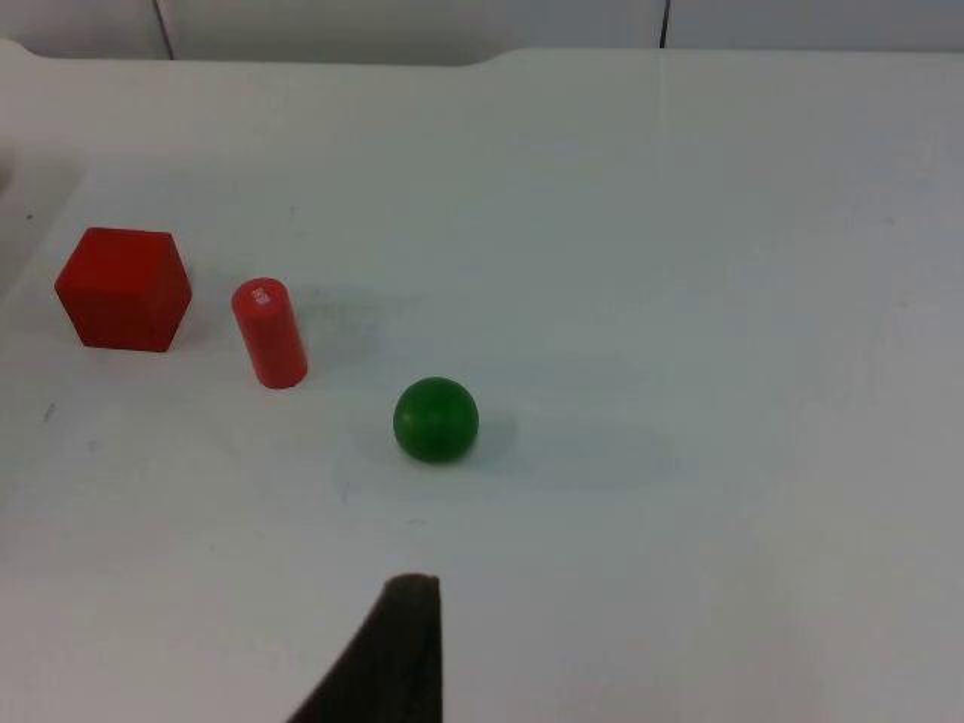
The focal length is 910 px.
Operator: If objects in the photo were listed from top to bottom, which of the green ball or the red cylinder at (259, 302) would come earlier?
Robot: the red cylinder
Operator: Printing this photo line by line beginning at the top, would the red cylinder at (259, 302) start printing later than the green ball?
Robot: no
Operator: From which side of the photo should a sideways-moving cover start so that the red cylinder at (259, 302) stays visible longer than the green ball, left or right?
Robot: right
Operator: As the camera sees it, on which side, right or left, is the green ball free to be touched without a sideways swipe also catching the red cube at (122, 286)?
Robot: right
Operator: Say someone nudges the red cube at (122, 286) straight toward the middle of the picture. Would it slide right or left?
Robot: right
